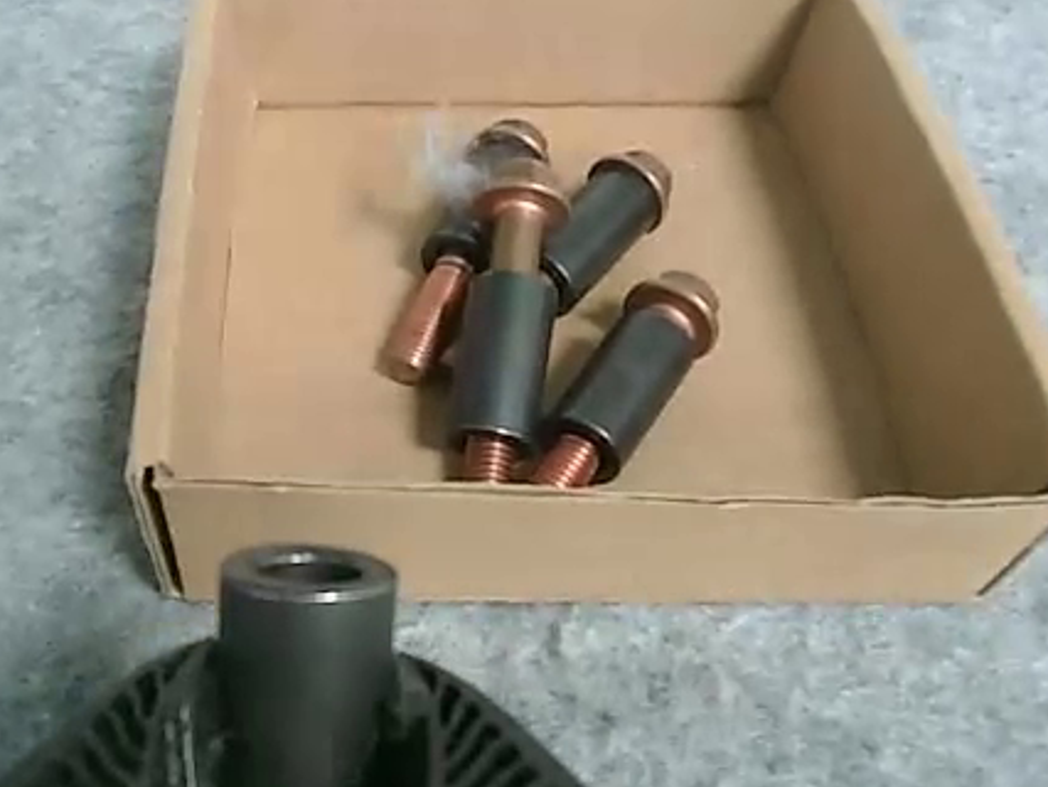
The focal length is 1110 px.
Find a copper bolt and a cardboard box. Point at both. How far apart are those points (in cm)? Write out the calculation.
Copper bolt: pixel (426, 323), depth ≈ 23.8 cm
Cardboard box: pixel (881, 434), depth ≈ 23.4 cm
Gap across the image ≈ 9.8 cm
Depth gap = 23.8 − 23.4 = 0.4 cm
Straight-line distance = √(gap across the image² + depth gap²) = √(9.8² + 0.4²) = 9.8 cm
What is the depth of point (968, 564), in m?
0.196
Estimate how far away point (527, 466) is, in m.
0.220
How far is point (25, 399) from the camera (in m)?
0.235
